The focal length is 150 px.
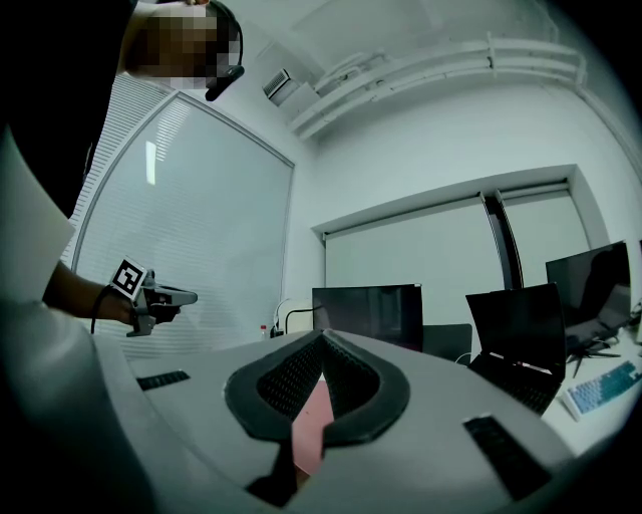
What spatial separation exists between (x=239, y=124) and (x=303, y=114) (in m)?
0.667

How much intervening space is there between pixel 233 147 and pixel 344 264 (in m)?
1.258

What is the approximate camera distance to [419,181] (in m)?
0.845

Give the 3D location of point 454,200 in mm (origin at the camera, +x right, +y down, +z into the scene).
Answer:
(901, -382, 803)

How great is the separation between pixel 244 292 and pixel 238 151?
3.291 feet

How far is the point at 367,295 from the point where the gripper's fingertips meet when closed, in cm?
65.9

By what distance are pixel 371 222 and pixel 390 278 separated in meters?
0.471

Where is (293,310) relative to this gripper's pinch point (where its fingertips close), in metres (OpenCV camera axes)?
(-0.162, 0.266, 0.747)

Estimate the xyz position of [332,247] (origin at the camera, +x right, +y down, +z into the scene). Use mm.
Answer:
(93, -81, 1367)

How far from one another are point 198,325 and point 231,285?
0.279 metres

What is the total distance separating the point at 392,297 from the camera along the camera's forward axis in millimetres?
631

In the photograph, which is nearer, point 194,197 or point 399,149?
point 194,197

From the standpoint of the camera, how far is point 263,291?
3.073ft

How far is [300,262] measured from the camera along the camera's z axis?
1211 mm

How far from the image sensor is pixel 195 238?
658 millimetres

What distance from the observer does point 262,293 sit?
92.8cm

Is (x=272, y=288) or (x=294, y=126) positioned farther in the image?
(x=294, y=126)

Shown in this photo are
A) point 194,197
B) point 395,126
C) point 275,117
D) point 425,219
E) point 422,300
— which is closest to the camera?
point 194,197

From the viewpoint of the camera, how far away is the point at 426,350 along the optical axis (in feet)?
1.939

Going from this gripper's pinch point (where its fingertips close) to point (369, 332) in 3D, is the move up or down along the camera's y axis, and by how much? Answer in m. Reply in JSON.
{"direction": "down", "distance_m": 0.315}

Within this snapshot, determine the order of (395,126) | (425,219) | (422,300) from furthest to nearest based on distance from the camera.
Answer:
1. (395,126)
2. (425,219)
3. (422,300)

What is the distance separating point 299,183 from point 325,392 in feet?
4.997

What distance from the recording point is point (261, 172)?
104.7cm

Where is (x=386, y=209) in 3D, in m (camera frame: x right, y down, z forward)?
(0.469, -0.343, 1.031)

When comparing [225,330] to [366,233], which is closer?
[225,330]

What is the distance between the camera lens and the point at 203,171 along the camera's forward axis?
0.703 meters

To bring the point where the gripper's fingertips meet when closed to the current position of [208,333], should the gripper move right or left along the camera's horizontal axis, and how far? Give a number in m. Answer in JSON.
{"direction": "left", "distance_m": 0.581}
